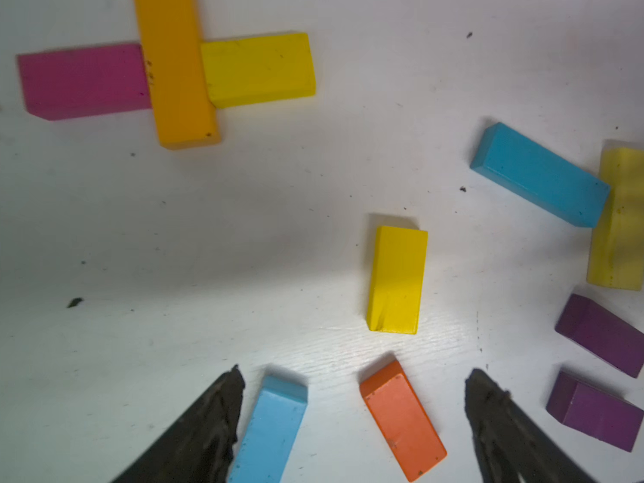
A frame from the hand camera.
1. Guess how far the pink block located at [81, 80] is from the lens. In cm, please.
15.3 cm.
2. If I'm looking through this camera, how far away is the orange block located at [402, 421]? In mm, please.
179 mm.
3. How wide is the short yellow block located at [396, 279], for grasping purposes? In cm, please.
3.2 cm.
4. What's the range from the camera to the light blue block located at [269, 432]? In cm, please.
16.8 cm.
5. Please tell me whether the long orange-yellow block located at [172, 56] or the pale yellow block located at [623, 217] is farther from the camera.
The pale yellow block.
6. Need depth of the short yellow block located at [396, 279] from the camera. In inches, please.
6.9 in.
